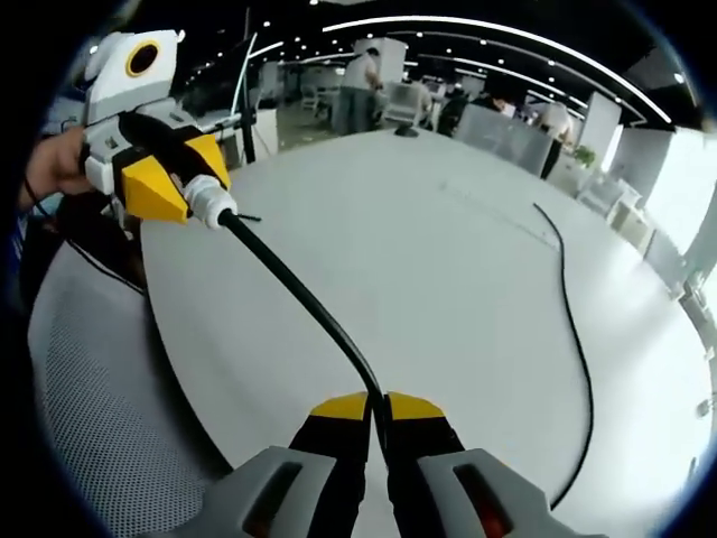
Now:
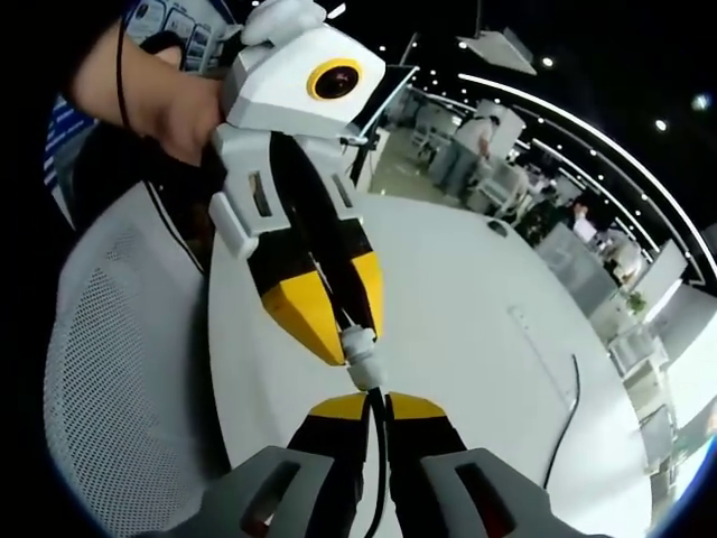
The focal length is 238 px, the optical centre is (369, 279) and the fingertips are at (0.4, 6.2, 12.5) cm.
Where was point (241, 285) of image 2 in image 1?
[172, 272]
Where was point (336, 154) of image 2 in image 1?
[169, 103]
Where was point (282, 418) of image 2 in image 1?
[251, 384]
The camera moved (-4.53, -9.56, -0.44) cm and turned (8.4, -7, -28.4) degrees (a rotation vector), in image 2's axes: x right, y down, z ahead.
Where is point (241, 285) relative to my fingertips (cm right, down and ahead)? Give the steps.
Same point in image 1: (172, 272)
Lens distortion: too large to triangulate
Estimated depth ~ 29.9 cm
Right of the camera ~ -17.9 cm
Down from the camera ~ 0.9 cm
From the fingertips = (right, down, depth) - fingertips = (-17.9, 0.9, 29.9) - (0.4, 6.2, 12.5) = (-18.3, -5.3, 17.4) cm
Is that point where the fingertips would close? no
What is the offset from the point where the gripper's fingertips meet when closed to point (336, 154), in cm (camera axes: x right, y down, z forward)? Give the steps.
Same point in image 1: (169, 103)
Lens distortion: too large to triangulate
Estimated depth ~ 13.9 cm
Right of the camera ~ -2.1 cm
Down from the camera ~ -8.2 cm
From the fingertips = (right, down, depth) - fingertips = (-2.1, -8.2, 13.9) - (0.4, 6.2, 12.5) = (-2.5, -14.4, 1.4) cm
Is that point where the fingertips would close? no
